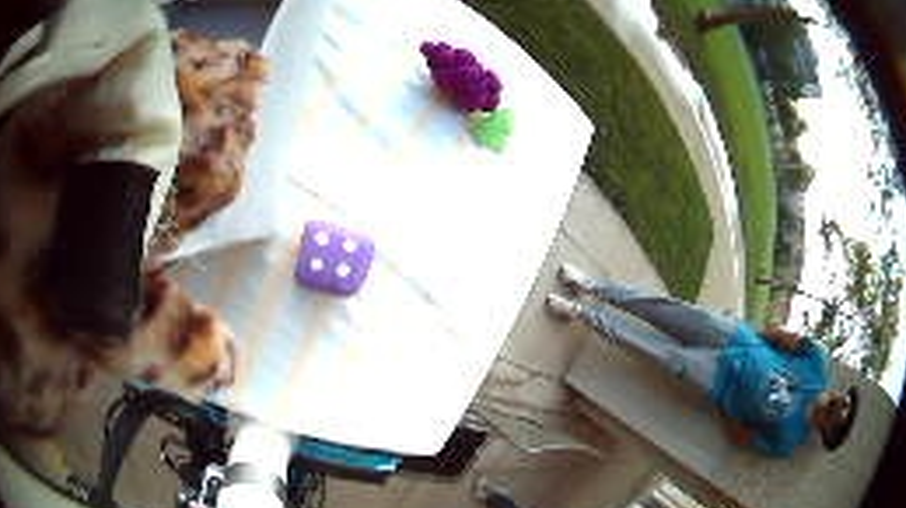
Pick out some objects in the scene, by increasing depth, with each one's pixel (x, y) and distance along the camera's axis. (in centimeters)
1. purple dice: [330, 257], 24.9 cm
2. purple grape bunch: [466, 82], 28.5 cm

